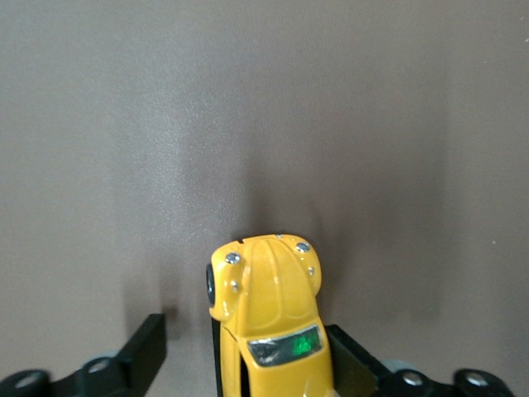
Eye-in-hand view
How far are the pincers' tips from the yellow beetle car at pixel (273, 353)? (Unit: cm)
5.2 centimetres
